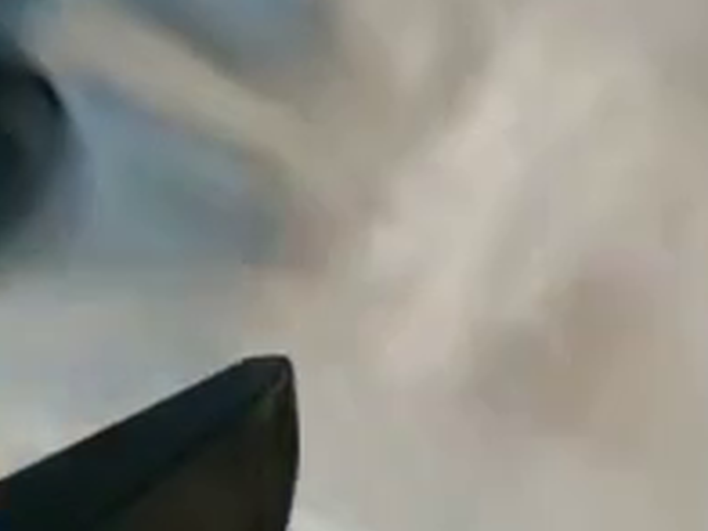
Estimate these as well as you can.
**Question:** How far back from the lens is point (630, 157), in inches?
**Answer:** Point (630, 157) sits about 15.6in away.

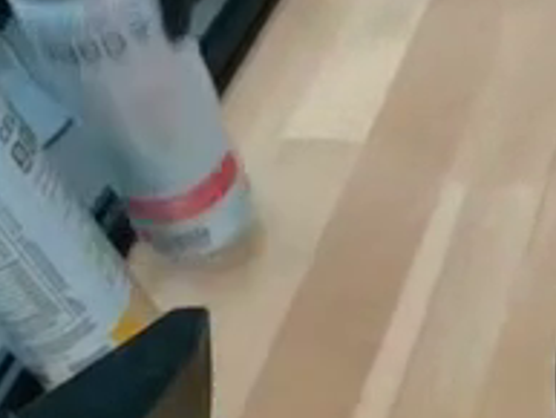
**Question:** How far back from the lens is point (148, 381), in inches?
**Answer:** Point (148, 381) sits about 3.3in away.

